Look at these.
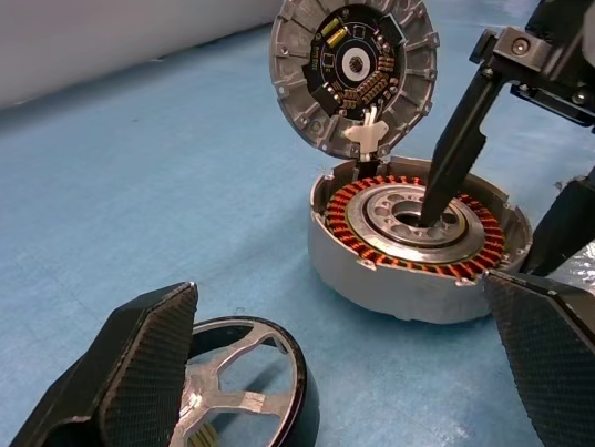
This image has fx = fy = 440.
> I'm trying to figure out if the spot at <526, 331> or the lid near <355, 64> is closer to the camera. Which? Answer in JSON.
{"value": "spot at <526, 331>"}
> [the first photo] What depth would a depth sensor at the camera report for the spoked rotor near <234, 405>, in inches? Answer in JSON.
{"value_in": 5.1}
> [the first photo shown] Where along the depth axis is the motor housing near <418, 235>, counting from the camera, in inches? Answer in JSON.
{"value_in": 7.2}
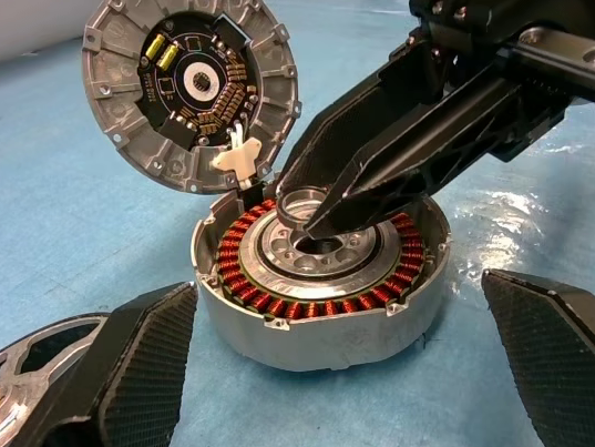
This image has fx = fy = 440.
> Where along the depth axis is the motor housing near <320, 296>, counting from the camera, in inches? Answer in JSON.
{"value_in": 5.5}
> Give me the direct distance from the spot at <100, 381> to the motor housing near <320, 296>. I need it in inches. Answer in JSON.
{"value_in": 3.4}
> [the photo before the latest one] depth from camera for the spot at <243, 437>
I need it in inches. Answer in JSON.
{"value_in": 5.9}
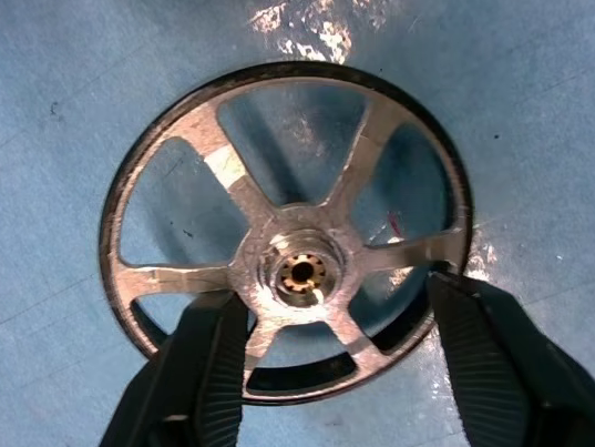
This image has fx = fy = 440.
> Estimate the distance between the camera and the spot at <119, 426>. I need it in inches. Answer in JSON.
{"value_in": 2.5}
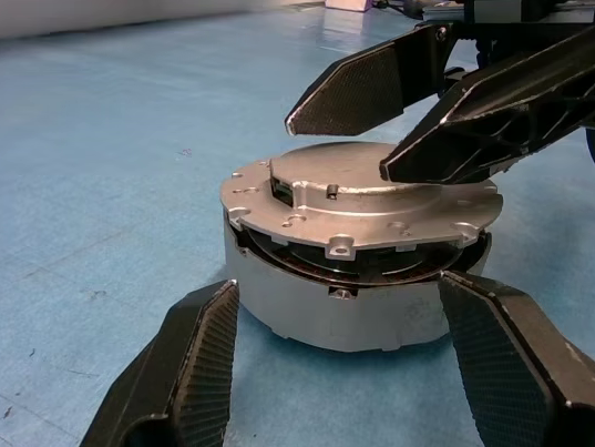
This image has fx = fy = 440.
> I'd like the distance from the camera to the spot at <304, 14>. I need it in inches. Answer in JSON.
{"value_in": 34.9}
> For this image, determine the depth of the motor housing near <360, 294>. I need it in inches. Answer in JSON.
{"value_in": 4.8}
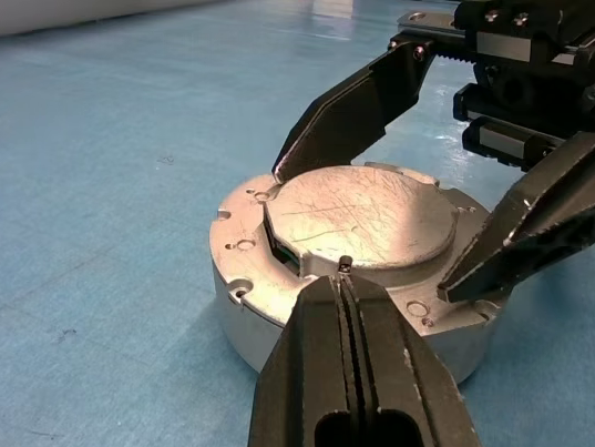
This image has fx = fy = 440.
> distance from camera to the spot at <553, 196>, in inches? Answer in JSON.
{"value_in": 4.0}
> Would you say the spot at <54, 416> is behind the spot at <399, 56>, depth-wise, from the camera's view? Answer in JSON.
{"value": false}
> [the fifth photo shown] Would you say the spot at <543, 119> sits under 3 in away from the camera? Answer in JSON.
{"value": false}
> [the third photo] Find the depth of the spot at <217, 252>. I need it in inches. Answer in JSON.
{"value_in": 4.9}
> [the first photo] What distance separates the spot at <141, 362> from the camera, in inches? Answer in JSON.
{"value_in": 2.8}
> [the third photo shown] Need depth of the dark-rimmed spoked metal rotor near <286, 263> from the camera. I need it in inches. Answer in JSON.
{"value_in": 4.1}
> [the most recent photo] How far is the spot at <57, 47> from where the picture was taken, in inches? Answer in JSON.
{"value_in": 18.6}
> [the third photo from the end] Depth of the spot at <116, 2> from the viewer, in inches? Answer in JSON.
{"value_in": 4.3}
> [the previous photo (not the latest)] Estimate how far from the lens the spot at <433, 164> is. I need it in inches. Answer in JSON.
{"value_in": 4.2}
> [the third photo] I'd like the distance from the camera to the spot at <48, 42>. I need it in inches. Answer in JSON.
{"value_in": 4.5}
